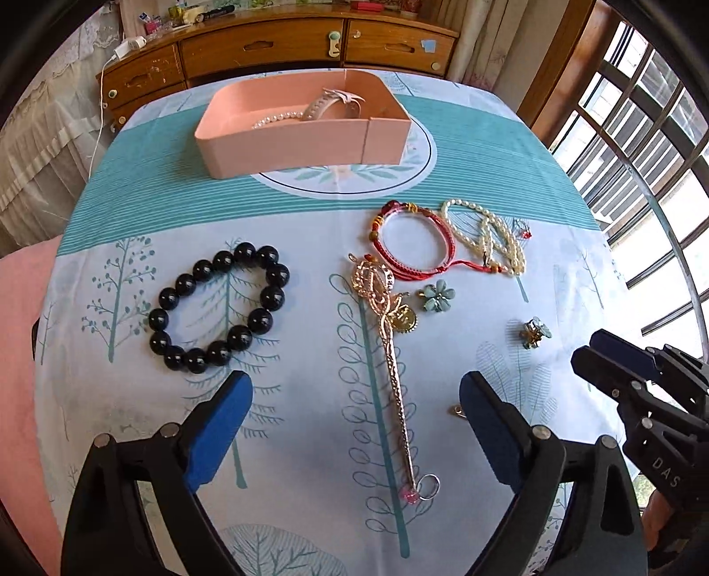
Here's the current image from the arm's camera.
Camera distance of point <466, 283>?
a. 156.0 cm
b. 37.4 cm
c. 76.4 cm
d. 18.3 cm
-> d
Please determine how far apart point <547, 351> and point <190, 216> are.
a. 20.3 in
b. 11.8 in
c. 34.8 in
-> b
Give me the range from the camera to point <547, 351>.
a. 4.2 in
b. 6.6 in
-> b
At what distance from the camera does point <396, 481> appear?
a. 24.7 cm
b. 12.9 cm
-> b
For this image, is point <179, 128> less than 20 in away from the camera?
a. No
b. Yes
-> b
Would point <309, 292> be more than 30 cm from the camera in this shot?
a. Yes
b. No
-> b
